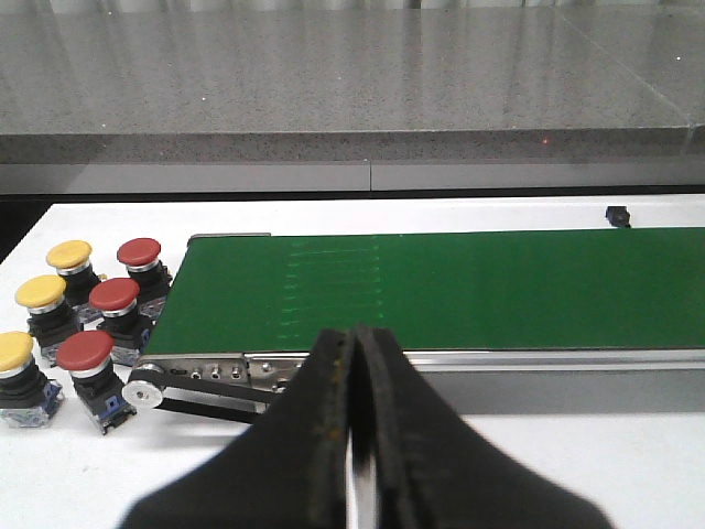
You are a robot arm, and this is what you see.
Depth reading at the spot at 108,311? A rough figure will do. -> 44 cm
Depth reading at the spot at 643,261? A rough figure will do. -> 46 cm
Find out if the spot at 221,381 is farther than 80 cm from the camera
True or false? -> false
